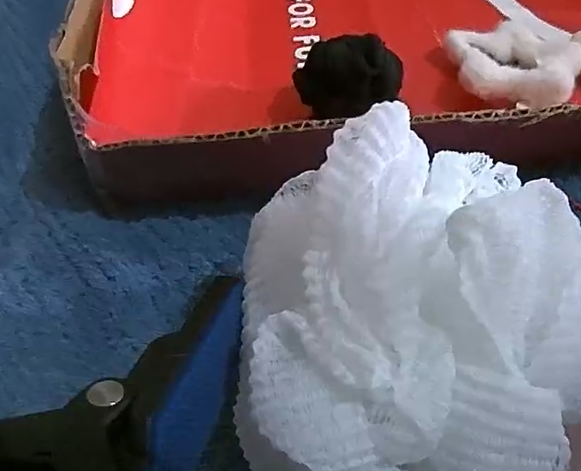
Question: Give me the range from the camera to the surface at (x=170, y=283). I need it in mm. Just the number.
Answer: 160

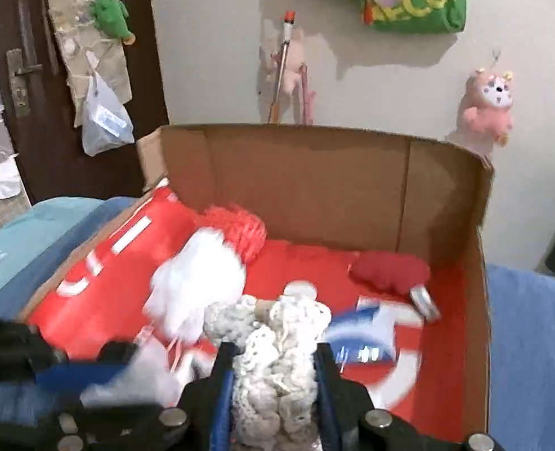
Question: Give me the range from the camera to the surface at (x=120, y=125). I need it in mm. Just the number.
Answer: 1146

